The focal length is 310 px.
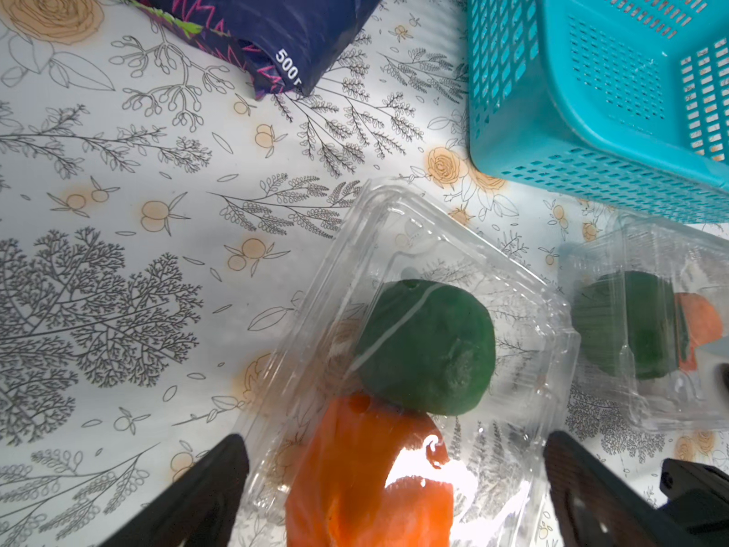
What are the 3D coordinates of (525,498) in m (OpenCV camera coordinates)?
(0.111, 0.145, 0.202)

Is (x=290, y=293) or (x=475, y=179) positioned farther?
(x=475, y=179)

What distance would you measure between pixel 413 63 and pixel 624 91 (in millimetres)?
249

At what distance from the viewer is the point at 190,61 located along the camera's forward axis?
0.177 m

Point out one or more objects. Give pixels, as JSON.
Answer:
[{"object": "clear clamshell container", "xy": [422, 227]}]

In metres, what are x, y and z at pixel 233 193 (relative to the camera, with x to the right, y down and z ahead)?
(-0.071, -0.041, 0.175)

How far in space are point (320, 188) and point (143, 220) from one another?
0.089 meters

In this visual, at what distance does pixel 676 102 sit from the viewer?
0.313 m

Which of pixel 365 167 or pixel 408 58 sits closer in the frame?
pixel 365 167

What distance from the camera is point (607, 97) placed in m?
0.283

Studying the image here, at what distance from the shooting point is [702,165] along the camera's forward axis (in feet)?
0.463

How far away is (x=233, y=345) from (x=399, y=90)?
0.188 m

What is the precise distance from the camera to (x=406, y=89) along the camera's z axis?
0.714 ft

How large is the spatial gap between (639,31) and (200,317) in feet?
1.594

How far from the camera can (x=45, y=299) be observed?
0.482ft

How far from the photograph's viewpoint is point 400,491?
115 mm

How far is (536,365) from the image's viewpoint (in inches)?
8.67

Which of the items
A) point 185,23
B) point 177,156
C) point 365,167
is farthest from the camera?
point 365,167
